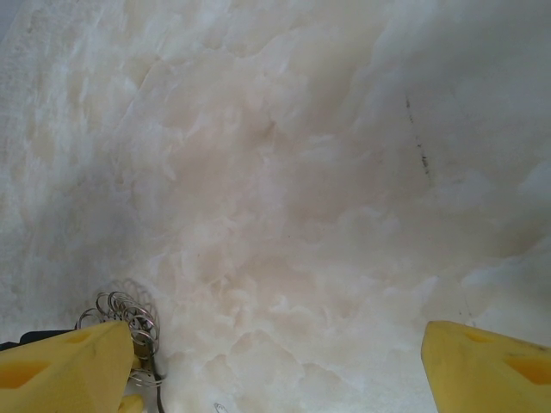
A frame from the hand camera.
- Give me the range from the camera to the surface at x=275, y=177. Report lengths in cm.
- 17.2 cm.
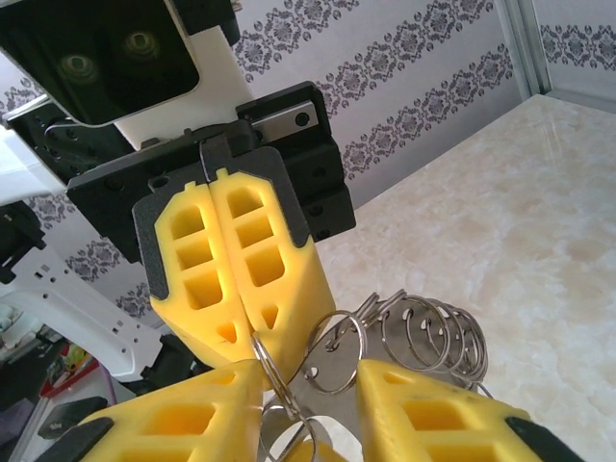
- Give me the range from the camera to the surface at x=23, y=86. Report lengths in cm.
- 59.3 cm.
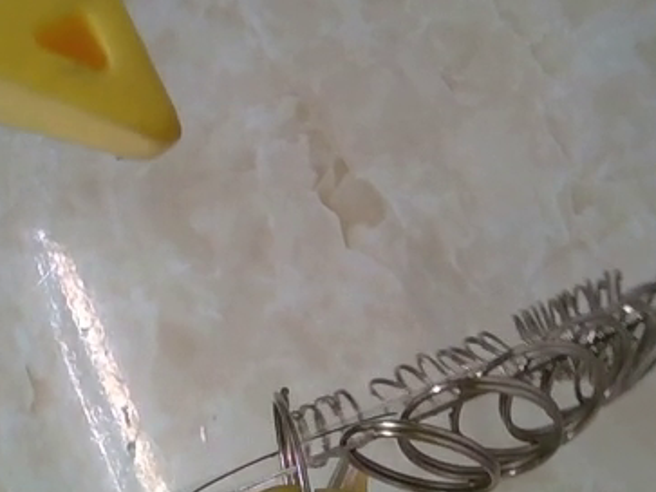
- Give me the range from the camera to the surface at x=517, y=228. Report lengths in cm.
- 34.5 cm.
